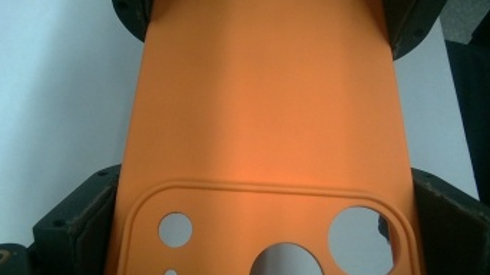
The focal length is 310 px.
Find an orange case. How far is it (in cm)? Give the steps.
Pixel: (267, 146)
Endpoints: (123, 160), (407, 160)
Apparent size = 407 - 123 = 284 px
Real size ≈ 6.6 cm
Depth = focal length × real size / apparent size = 310 × 6.6 / 284 = 7.2 cm
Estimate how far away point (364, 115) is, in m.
0.076
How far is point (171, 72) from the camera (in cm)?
7.9
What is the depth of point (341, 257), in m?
0.147
